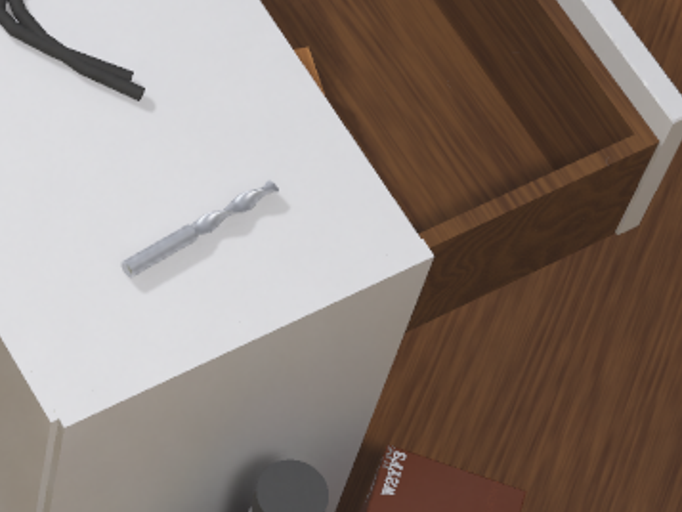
> Tell me the distance from the viewpoint to point (197, 98). Answer in centimetres.
117.9
> Range to point (272, 163) in centimetres?
116.9
> Report the depth value at point (63, 52). Answer in centimetres.
117.2
> What's the distance from my viewpoint to point (623, 245) in centimetres?
159.0
> Can you estimate how far point (136, 318) is from point (583, 449) in centimetres?
45.9
> What is the direct line distance between point (337, 6) and point (623, 245) in centimetres?
31.2
> How far off is point (136, 318) from whoever took this picture in centimetres?
112.3
